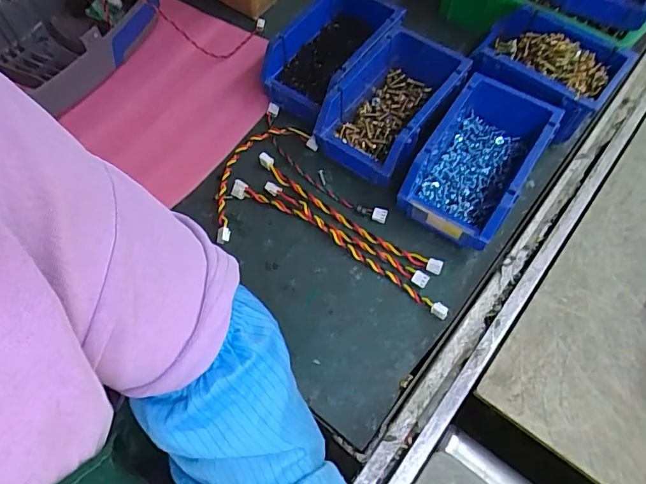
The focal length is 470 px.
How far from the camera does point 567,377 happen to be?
0.455m

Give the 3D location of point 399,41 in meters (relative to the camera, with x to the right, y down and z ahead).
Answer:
(0.088, -0.232, 0.545)

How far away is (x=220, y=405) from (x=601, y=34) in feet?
1.912

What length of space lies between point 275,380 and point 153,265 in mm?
105

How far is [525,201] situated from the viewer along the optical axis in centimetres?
52.4

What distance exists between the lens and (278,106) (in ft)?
1.884

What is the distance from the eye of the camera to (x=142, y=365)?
0.222 metres

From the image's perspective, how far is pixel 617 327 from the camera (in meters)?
0.474

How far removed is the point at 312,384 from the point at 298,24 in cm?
41.7

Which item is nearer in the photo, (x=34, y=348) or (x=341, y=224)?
(x=34, y=348)

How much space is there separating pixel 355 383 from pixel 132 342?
10.59 inches

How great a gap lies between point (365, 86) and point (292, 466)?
0.430 metres

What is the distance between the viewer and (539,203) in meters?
0.536

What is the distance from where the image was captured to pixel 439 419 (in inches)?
17.48

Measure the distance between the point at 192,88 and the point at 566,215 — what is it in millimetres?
470

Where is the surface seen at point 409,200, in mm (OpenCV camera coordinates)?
(88, -43, 483)

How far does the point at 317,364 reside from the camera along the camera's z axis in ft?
1.468

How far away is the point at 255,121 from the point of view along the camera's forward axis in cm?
57.1

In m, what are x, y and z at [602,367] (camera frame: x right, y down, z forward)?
(0.271, 0.121, 0.456)

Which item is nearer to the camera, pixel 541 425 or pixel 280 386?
pixel 280 386

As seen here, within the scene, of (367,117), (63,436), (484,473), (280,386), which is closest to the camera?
(63,436)

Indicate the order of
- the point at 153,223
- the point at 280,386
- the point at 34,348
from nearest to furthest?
1. the point at 34,348
2. the point at 153,223
3. the point at 280,386

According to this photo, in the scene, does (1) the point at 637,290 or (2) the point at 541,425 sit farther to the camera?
(1) the point at 637,290
